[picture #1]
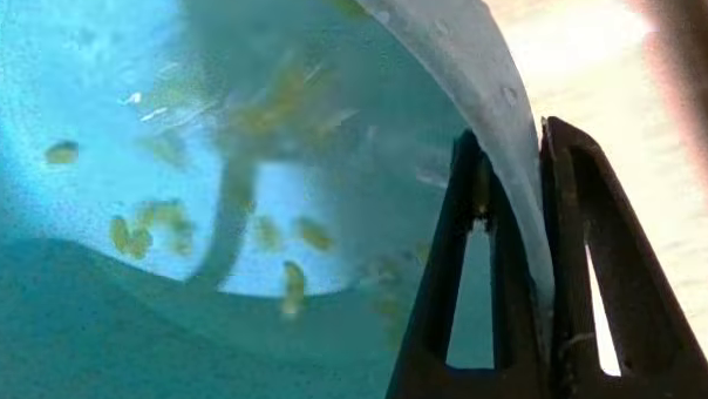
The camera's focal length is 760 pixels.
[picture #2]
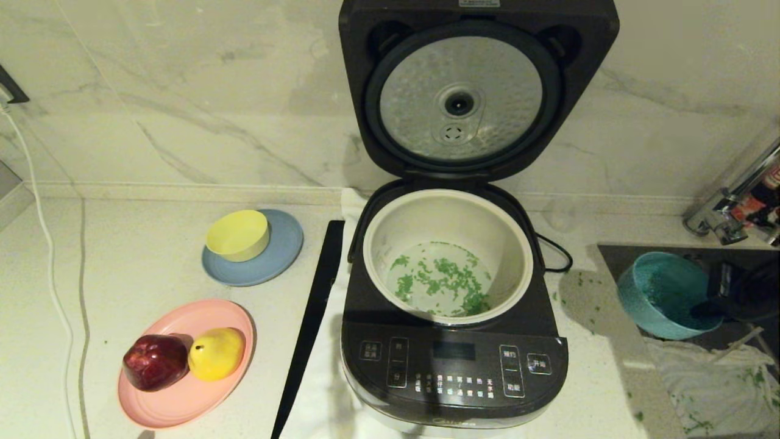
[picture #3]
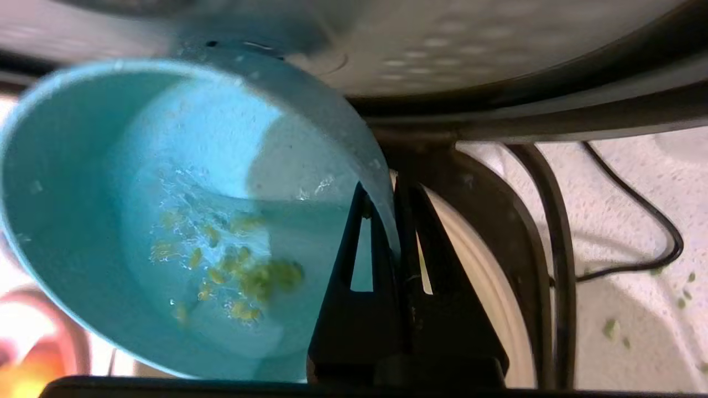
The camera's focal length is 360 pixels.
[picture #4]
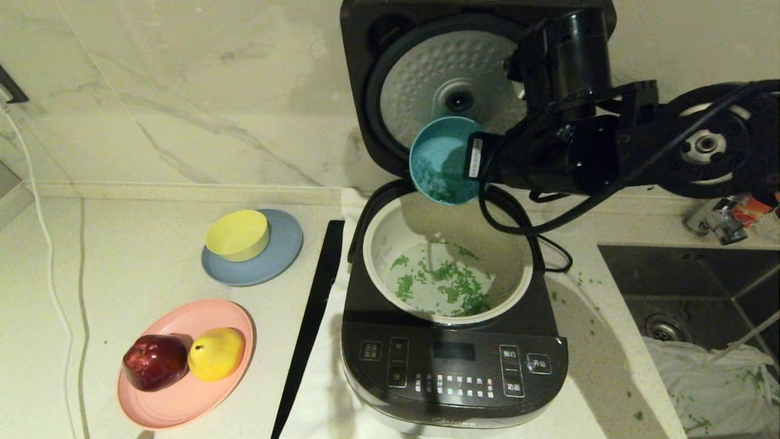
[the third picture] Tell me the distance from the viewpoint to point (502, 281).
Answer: Somewhere near 19.1 centimetres.
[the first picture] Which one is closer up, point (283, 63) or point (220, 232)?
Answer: Point (283, 63), by the look of it.
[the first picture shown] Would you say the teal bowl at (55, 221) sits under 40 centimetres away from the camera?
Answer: Yes.
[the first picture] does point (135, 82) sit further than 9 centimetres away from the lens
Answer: Yes.
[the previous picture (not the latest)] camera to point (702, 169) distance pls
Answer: Approximately 33.1 centimetres.
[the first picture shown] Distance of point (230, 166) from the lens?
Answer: 16.1 centimetres from the camera.
